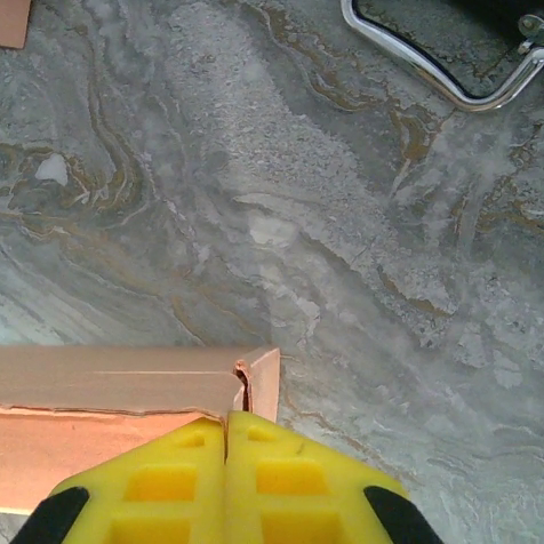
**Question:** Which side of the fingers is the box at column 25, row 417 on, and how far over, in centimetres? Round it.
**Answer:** left 5 cm

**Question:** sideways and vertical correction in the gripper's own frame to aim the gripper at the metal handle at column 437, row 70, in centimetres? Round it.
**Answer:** right 11 cm, then up 7 cm

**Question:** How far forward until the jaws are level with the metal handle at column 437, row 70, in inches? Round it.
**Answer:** 7 in

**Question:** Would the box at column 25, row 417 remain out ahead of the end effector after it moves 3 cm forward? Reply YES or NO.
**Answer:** NO

